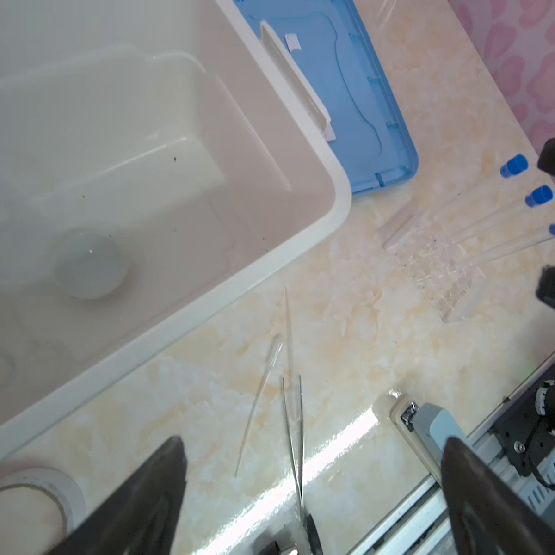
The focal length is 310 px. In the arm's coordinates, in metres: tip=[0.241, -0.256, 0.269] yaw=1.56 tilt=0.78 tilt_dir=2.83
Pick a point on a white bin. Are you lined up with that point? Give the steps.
White bin: pixel (111, 172)
Where the gripper would land if it went straight down: (239, 393)
Error right in the picture ≈ -0.152 m
Error up in the picture ≈ 0.221 m
Picture right, in the arm's axes = (cos(yaw), sin(yaw)) = (cos(1.56), sin(1.56)) = (0.011, 1.000)
Picture up, in the arm's axes = (-sin(yaw), cos(yaw)) = (-1.000, 0.011)
Move = error right × picture right + error up × picture up = -0.152 × (0.011, 1.000) + 0.221 × (-1.000, 0.011) = (-0.223, -0.150) m
Goal = tip + move = (0.241, -0.256) + (-0.223, -0.150) = (0.018, -0.406) m
Distance to move = √((-0.223)² + (-0.150)²) = 0.269 m
Lined up (within 0.02 m)? 0.269 ≥ 0.02, so no
